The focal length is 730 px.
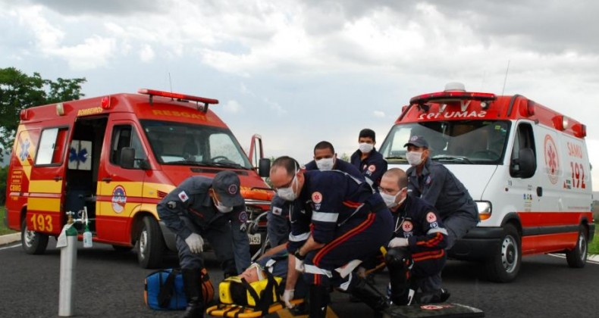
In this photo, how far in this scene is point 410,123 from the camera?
33.0ft

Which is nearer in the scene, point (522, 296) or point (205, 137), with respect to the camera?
point (522, 296)

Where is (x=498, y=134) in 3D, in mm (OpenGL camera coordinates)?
(2565, 318, -9375)

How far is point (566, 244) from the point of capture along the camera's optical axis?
11.0 metres

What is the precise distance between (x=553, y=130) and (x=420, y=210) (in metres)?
5.14

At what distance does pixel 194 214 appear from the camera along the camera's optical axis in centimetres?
693

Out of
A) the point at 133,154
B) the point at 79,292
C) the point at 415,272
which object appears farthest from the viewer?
the point at 133,154

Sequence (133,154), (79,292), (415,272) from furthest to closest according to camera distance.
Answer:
(133,154)
(79,292)
(415,272)

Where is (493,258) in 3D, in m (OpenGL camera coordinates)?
(2.33, -1.19, -8.72)

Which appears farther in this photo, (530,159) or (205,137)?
(205,137)

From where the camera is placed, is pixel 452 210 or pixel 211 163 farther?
pixel 211 163

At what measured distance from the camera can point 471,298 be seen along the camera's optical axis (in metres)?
7.70

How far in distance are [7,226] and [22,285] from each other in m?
5.33

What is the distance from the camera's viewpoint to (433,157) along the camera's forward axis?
9461 mm

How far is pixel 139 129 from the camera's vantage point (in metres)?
10.3

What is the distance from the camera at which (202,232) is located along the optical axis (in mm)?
7148

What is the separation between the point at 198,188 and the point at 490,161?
4.02m

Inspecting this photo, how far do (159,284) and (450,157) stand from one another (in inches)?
168

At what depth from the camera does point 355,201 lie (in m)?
5.47

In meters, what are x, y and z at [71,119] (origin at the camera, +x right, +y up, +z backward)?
(-3.72, 0.65, -11.87)

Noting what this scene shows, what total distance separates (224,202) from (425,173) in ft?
7.15

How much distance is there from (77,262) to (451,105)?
610 cm

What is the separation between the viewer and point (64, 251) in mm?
6387
